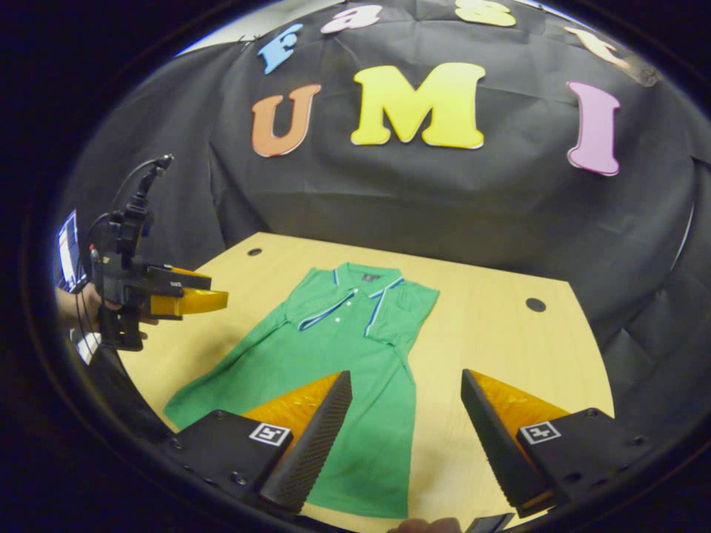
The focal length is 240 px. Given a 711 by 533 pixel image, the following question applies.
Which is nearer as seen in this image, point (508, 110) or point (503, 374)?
point (503, 374)

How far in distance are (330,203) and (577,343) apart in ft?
2.542

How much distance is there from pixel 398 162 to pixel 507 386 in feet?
1.972

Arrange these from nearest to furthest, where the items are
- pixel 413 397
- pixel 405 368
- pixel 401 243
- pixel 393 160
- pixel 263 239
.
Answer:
pixel 413 397
pixel 405 368
pixel 393 160
pixel 401 243
pixel 263 239

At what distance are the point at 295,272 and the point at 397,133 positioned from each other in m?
0.494

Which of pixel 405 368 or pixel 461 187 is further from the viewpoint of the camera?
pixel 461 187

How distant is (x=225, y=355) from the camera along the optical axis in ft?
1.238

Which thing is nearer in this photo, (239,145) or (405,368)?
(405,368)

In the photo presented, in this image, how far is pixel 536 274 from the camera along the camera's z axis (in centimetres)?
53.8

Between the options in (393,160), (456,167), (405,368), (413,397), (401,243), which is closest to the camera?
(413,397)

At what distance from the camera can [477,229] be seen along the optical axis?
557 mm

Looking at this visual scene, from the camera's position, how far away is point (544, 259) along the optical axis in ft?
1.653

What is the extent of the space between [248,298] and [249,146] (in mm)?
604

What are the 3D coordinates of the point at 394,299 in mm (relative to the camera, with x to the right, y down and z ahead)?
(83, 81, 504)

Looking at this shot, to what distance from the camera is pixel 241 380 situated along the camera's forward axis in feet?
1.053

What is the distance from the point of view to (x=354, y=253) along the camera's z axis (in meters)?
0.720

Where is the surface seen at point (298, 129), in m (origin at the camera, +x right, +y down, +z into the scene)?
(-0.205, -0.483, 0.625)

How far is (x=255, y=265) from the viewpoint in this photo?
69.3cm

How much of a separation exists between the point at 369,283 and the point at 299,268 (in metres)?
0.215

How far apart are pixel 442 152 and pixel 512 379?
1.886 feet

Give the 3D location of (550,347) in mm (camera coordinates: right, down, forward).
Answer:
(362, 179, 315)

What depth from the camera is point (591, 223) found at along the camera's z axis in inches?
14.73

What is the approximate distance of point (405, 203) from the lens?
610mm
